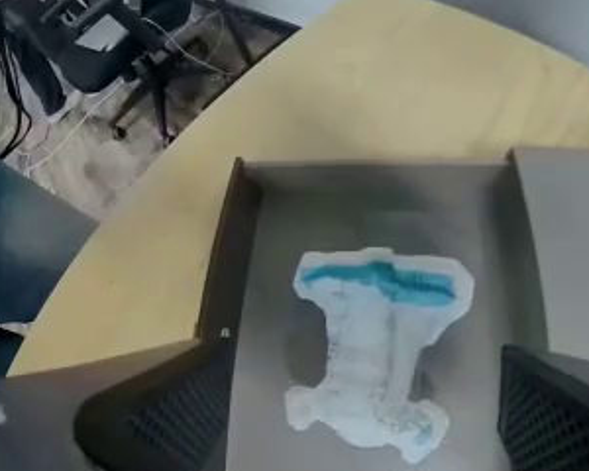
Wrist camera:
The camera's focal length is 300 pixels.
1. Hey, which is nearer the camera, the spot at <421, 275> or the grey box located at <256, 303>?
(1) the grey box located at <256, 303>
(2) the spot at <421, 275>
2
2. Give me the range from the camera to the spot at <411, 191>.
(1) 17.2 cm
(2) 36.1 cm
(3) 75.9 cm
1
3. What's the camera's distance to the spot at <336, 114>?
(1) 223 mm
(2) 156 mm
1
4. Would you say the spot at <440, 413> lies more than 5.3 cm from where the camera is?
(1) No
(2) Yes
2
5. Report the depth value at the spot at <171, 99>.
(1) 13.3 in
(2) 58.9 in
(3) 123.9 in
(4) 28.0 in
2
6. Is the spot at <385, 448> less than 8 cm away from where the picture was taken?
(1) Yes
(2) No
2
